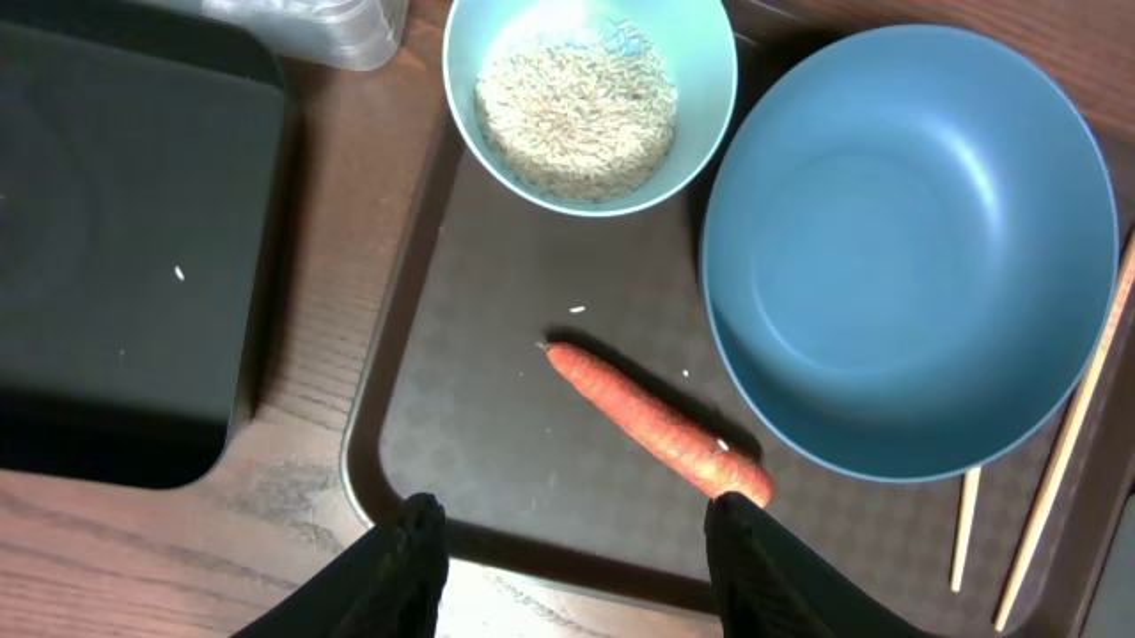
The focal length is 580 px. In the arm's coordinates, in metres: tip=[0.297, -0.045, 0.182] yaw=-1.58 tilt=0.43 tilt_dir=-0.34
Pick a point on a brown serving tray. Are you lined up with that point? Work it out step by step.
Brown serving tray: pixel (465, 465)
Going straight down, the gripper lands at: (513, 368)
Error right in the picture ≈ -0.024 m
Error up in the picture ≈ -0.047 m
Picture right, in the arm's axes = (cos(yaw), sin(yaw)) = (cos(-1.58), sin(-1.58)) = (-0.009, -1.000)
Picture up, in the arm's axes = (-sin(yaw), cos(yaw)) = (1.000, -0.009)
Move = error right × picture right + error up × picture up = -0.024 × (-0.009, -1.000) + (-0.047) × (1.000, -0.009) = (-0.047, 0.024) m
New position = tip + move = (0.297, -0.045) + (-0.047, 0.024) = (0.250, -0.021) m
Length of the move = √((-0.047)² + 0.024²) = 0.053 m
Lined up (within 0.02 m)? 0.053 ≥ 0.02, so no
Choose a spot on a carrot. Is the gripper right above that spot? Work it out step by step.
Carrot: pixel (657, 422)
Going straight down, the gripper lands at: (513, 368)
Error right in the picture ≈ 0.065 m
Error up in the picture ≈ -0.022 m
Picture right, in the arm's axes = (cos(yaw), sin(yaw)) = (cos(-1.58), sin(-1.58)) = (-0.009, -1.000)
Picture up, in the arm's axes = (-sin(yaw), cos(yaw)) = (1.000, -0.009)
Move = error right × picture right + error up × picture up = 0.065 × (-0.009, -1.000) + (-0.022) × (1.000, -0.009) = (-0.023, -0.065) m
New position = tip + move = (0.297, -0.045) + (-0.023, -0.065) = (0.274, -0.110) m
Length of the move = √((-0.023)² + (-0.065)²) = 0.069 m
Lined up (within 0.02 m)? 0.069 ≥ 0.02, so no
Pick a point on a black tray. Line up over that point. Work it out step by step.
Black tray: pixel (107, 266)
Going straight down, the gripper lands at: (513, 368)
Error right in the picture ≈ -0.183 m
Error up in the picture ≈ 0.047 m
Picture right, in the arm's axes = (cos(yaw), sin(yaw)) = (cos(-1.58), sin(-1.58)) = (-0.009, -1.000)
Picture up, in the arm's axes = (-sin(yaw), cos(yaw)) = (1.000, -0.009)
Move = error right × picture right + error up × picture up = -0.183 × (-0.009, -1.000) + 0.047 × (1.000, -0.009) = (0.049, 0.183) m
New position = tip + move = (0.297, -0.045) + (0.049, 0.183) = (0.346, 0.138) m
Length of the move = √(0.049² + 0.183²) = 0.189 m
Lined up to begin with (within 0.02 m)? 0.189 ≥ 0.02, so no
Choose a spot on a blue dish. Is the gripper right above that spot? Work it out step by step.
Blue dish: pixel (905, 248)
Going straight down, the gripper lands at: (513, 368)
Error right in the picture ≈ 0.202 m
Error up in the picture ≈ 0.062 m
Picture right, in the arm's axes = (cos(yaw), sin(yaw)) = (cos(-1.58), sin(-1.58)) = (-0.009, -1.000)
Picture up, in the arm's axes = (-sin(yaw), cos(yaw)) = (1.000, -0.009)
Move = error right × picture right + error up × picture up = 0.202 × (-0.009, -1.000) + 0.062 × (1.000, -0.009) = (0.060, -0.203) m
New position = tip + move = (0.297, -0.045) + (0.060, -0.203) = (0.357, -0.248) m
Length of the move = √(0.060² + (-0.203)²) = 0.212 m
Lined up (within 0.02 m)? 0.212 ≥ 0.02, so no
